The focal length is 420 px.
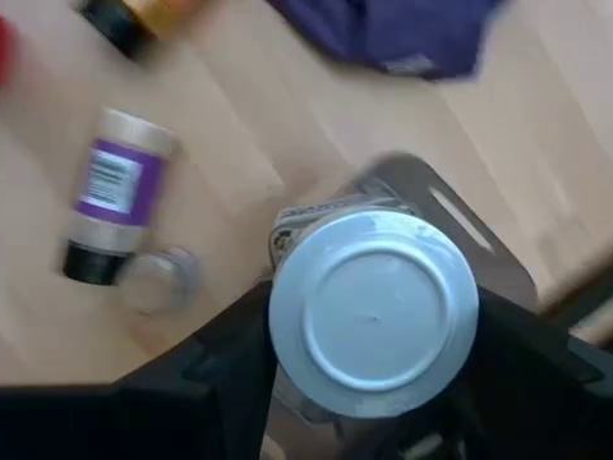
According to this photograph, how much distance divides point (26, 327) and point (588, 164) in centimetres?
45.7

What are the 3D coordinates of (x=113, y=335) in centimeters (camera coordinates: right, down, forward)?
(-14.5, 7.9, 31.9)

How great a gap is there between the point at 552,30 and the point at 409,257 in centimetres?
33.6

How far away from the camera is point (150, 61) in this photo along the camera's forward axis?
306 millimetres

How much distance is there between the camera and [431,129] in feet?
1.04

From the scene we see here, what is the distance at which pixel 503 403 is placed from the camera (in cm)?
7.4

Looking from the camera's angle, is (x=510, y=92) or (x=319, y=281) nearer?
(x=319, y=281)

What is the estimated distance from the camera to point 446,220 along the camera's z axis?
25.5cm

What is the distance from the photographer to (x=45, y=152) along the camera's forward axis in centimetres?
30.8

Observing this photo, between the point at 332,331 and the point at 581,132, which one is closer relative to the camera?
the point at 332,331

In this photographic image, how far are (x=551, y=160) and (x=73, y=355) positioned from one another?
40.3cm

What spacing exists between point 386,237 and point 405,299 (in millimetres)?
13

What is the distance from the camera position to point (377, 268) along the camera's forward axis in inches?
3.20

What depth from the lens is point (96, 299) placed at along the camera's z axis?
31.7 centimetres

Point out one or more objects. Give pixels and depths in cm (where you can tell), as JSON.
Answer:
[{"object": "clear tray", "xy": [461, 230]}, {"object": "silver-lidded jar", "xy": [372, 311], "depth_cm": 8.2}]

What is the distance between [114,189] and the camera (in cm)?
26.6

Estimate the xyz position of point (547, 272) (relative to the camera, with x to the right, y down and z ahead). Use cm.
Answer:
(20.0, 3.5, 32.8)

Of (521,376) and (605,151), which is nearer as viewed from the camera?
(521,376)
